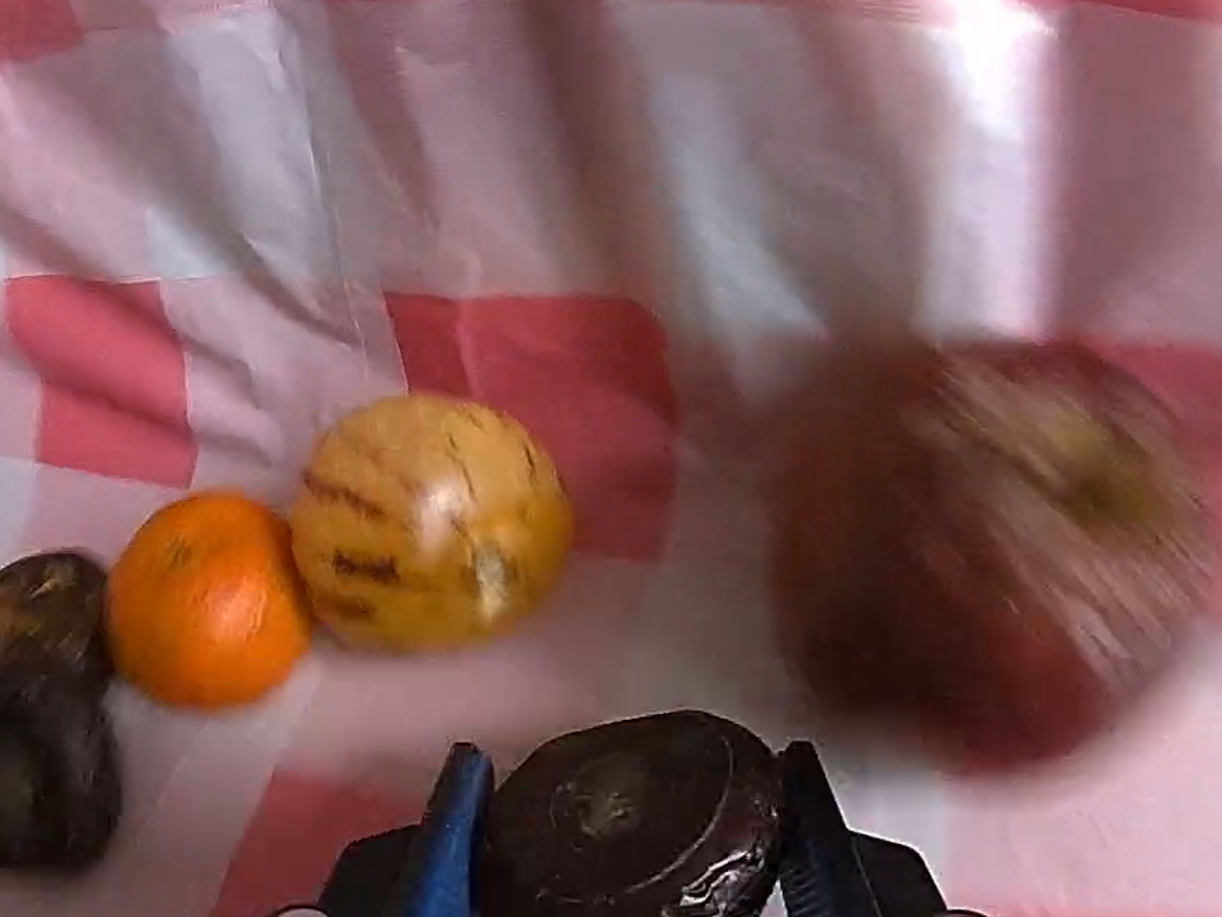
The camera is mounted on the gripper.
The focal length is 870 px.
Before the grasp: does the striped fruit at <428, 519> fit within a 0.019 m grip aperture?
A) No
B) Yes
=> A) No
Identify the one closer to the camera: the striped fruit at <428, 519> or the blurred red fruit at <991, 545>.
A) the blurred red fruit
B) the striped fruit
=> A) the blurred red fruit
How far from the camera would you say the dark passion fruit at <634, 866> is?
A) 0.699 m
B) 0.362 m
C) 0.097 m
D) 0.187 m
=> C) 0.097 m
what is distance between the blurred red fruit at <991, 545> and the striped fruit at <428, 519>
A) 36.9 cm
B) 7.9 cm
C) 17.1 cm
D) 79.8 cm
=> B) 7.9 cm
